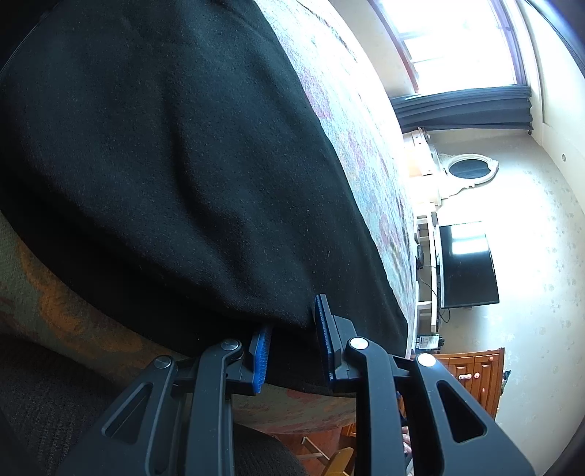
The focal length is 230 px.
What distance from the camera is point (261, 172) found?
0.112m

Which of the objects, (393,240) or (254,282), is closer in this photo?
(254,282)

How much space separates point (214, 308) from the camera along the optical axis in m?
0.086

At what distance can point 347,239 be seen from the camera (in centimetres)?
17.5

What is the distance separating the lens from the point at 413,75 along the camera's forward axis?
203.2 cm

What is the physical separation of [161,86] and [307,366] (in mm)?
175

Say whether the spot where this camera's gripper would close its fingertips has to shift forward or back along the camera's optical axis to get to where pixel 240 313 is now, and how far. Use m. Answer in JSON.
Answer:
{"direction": "back", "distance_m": 0.040}

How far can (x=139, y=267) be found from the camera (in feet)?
0.217

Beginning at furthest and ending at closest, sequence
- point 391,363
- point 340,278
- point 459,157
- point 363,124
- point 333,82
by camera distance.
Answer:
point 459,157
point 363,124
point 333,82
point 340,278
point 391,363

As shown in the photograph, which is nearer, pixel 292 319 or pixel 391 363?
pixel 391 363

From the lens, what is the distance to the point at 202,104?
0.276 feet

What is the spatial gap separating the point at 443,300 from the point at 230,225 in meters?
1.758

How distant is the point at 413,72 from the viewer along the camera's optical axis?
1993mm

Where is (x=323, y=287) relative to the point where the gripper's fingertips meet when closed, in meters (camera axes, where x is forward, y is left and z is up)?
(0.013, -0.020, 0.007)

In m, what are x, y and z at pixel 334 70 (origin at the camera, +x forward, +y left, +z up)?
(0.320, -0.076, 0.326)

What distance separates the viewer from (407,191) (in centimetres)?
86.9

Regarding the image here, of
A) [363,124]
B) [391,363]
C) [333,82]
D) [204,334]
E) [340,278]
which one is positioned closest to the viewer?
[391,363]

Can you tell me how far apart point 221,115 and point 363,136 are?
358 mm

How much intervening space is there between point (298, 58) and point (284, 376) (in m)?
0.323

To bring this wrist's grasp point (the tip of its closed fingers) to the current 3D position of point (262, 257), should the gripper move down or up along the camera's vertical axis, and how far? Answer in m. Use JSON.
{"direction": "up", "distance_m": 0.029}

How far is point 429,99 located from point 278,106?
3.214 metres

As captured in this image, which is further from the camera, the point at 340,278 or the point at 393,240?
the point at 393,240

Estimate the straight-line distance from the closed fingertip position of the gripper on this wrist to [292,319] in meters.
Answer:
0.025

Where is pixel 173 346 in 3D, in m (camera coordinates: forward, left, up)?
(0.084, 0.054, -0.046)

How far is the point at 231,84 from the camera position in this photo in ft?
0.323

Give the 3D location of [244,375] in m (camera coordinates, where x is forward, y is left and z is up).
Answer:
(0.070, 0.018, -0.047)

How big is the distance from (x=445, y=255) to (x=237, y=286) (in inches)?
78.52
